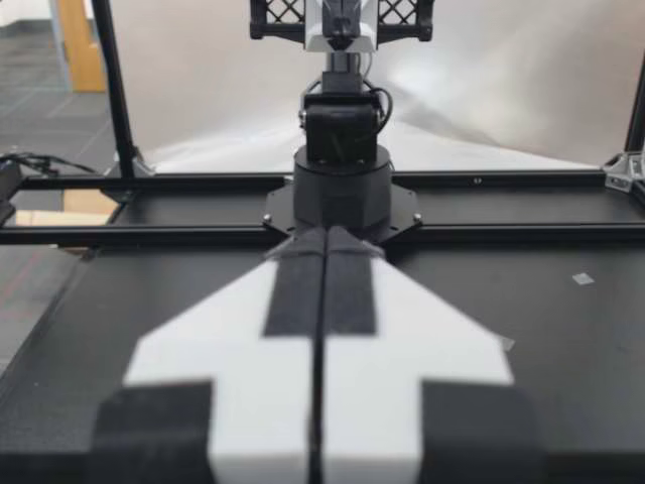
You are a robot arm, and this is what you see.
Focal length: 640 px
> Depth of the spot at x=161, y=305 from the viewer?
Approximately 708 millimeters
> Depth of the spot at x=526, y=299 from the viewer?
Approximately 700 millimeters
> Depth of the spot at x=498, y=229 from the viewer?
Approximately 812 millimeters
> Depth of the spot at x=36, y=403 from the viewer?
Approximately 568 millimeters
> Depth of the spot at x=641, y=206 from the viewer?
Approximately 910 millimeters
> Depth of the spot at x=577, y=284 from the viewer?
Approximately 726 millimeters
